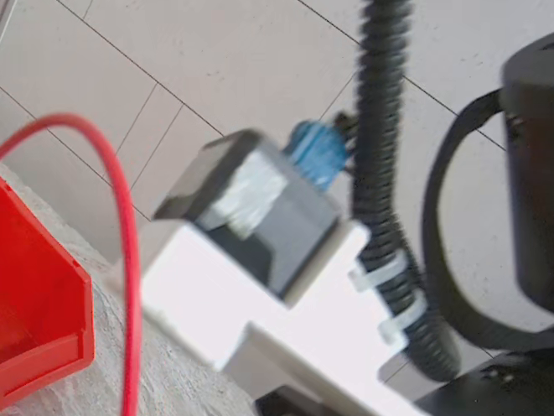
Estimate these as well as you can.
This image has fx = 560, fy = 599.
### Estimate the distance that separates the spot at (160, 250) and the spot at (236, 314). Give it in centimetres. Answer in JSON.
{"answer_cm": 2.1}

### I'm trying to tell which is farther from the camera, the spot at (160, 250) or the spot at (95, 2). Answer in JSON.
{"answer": "spot at (95, 2)"}

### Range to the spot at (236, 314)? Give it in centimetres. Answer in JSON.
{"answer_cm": 11.9}

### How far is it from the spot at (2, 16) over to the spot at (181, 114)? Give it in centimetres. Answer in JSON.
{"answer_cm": 24.0}

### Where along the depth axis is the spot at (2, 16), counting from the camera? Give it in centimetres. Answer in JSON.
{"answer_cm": 61.0}

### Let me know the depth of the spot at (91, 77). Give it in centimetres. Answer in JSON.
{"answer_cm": 61.3}

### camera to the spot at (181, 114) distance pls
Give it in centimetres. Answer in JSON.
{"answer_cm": 60.5}

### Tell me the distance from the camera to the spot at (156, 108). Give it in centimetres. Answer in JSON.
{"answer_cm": 60.7}

